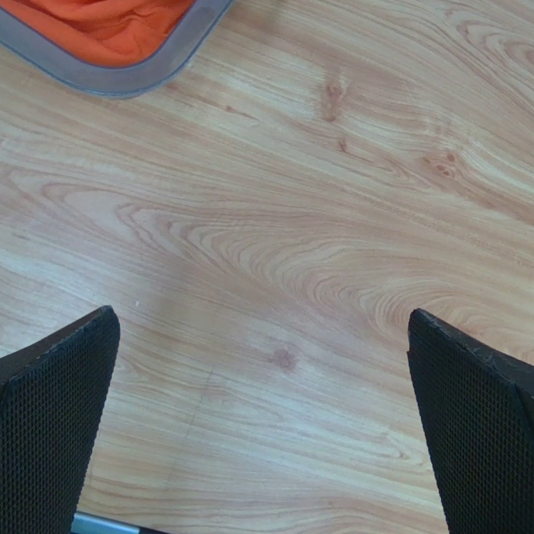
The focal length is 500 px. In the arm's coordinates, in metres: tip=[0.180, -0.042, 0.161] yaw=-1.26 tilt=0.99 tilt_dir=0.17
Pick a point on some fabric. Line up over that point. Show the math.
Fabric: pixel (107, 18)
Spot straight below the gripper: (208, 315)
Gap right in the image ≈ -0.061 m
Gap up in the image ≈ 0.159 m
Image right, in the arm's axes = (cos(yaw), sin(yaw)) = (cos(-1.26), sin(-1.26)) = (0.306, -0.952)
Image up, in the arm's axes = (-sin(yaw), cos(yaw)) = (0.952, 0.306)
Move = gap right × image right + gap up × image up = -0.061 × (0.306, -0.952) + 0.159 × (0.952, 0.306) = (0.133, 0.107) m
Target = tip + move = (0.180, -0.042) + (0.133, 0.107) = (0.313, 0.065) m
Length of the move = √(0.133² + 0.107²) = 0.171 m
Lined up before moving (within 0.02 m)? 0.171 ≥ 0.02, so no
